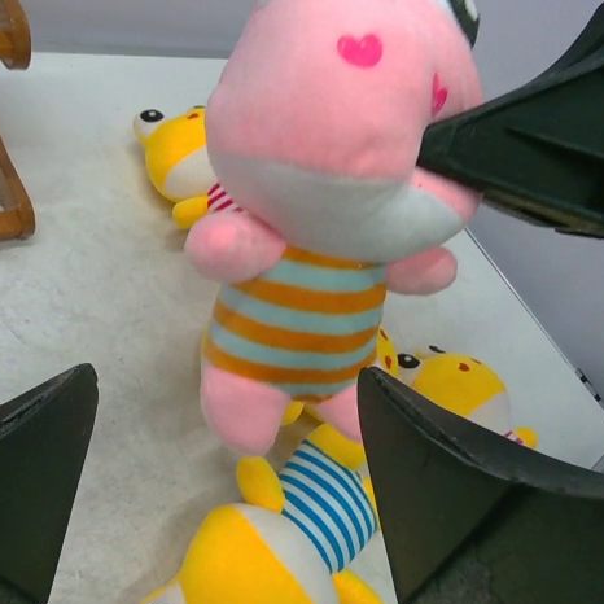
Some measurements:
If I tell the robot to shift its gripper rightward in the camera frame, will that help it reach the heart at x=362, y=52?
yes
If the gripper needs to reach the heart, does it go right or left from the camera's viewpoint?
right
